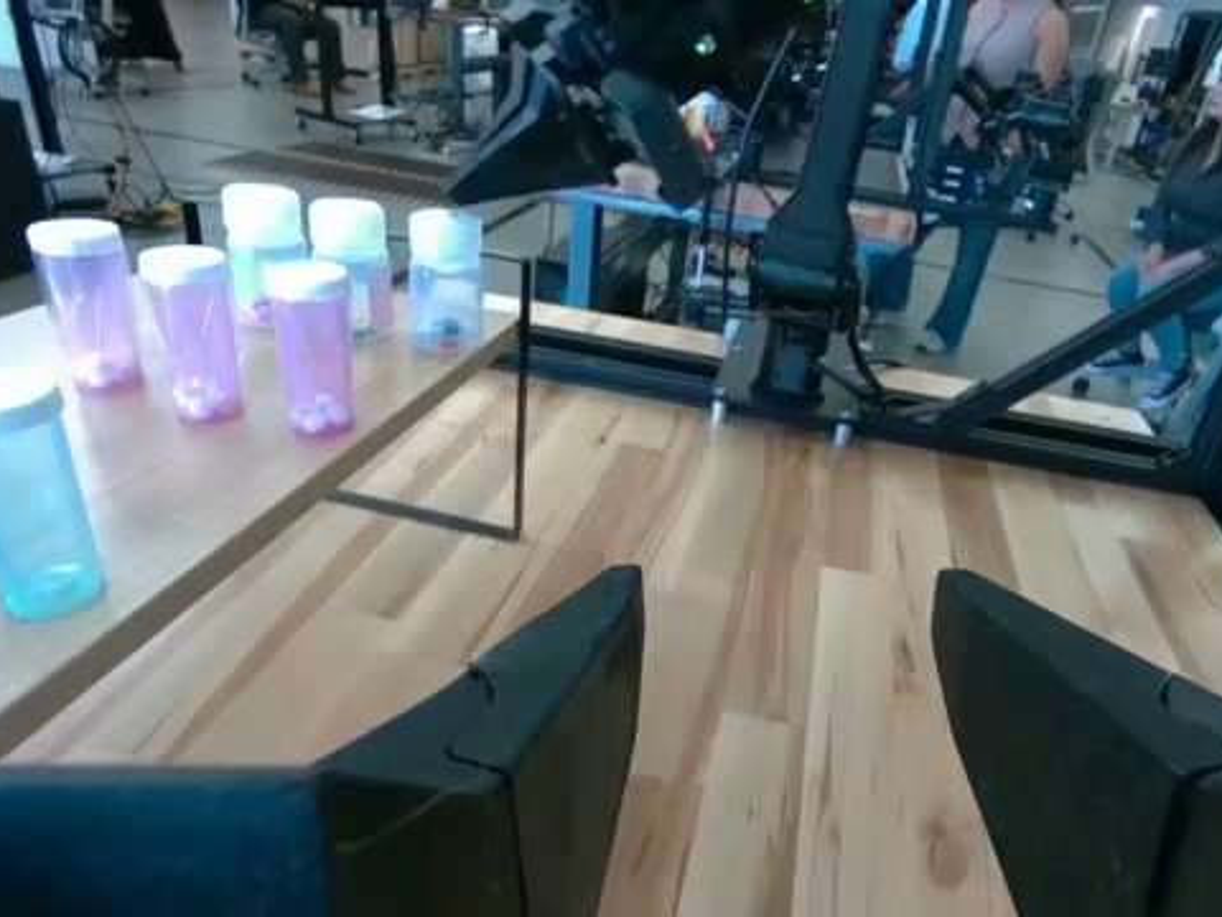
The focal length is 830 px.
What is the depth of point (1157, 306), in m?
0.621
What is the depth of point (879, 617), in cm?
49.5
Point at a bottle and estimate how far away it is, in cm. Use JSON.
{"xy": [80, 258], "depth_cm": 29.2}
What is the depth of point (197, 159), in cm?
370.4
